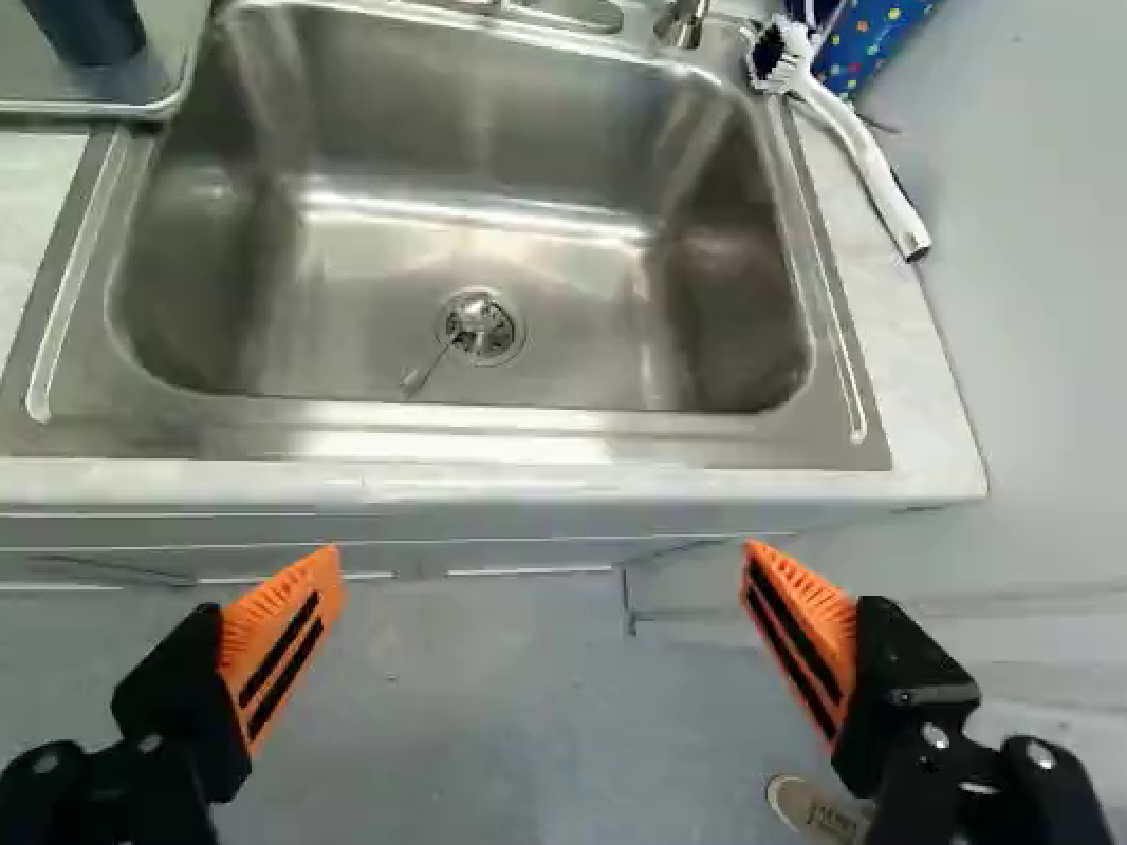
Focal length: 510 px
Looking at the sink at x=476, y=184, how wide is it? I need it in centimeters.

62.3 cm.

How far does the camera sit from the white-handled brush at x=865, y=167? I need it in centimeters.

50.5 cm.

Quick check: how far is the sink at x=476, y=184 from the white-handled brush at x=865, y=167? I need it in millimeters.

433 mm.

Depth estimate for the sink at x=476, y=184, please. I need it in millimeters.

639 mm.

